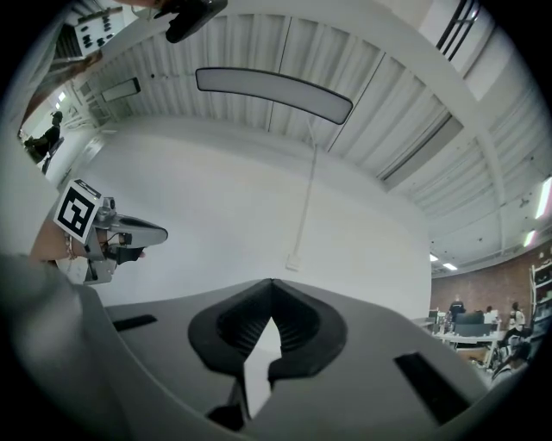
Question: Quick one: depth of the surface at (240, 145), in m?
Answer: 1.120 metres

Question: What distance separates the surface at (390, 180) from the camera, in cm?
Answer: 125.9 centimetres

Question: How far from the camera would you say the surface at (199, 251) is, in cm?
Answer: 72.5 centimetres

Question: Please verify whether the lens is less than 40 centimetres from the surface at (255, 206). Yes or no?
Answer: no

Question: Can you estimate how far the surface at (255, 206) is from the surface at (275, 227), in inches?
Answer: 8.2 inches

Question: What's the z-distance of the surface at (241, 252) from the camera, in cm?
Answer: 77.4 centimetres

